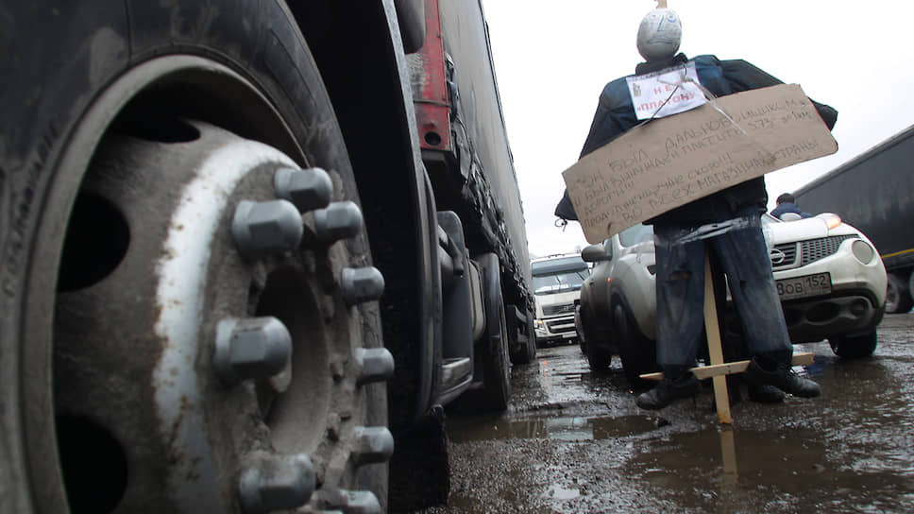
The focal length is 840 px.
Depth-wise, of the spot at pixel 47,141 and the black shoe near 783,380, the nearer is the spot at pixel 47,141.
The distance between the lens and the dark trousers near 690,289 is 11.0 ft.
Going straight from the wooden stake near 729,368 to the black shoe near 783,380 covers 0.7 ft.
The distance from the camera to the spot at pixel 16,162 comes out to 3.9 ft.
From the spot at pixel 379,72 to the dark trousers near 690,289 it is 6.4 ft.
The camera is separated from the wooden stake near 729,368 by 10.8 ft.
In camera coordinates, the spot at pixel 439,89 has a depth of 8.9 ft.
The spot at pixel 16,162 and the spot at pixel 439,89 are 5.6 ft apart.
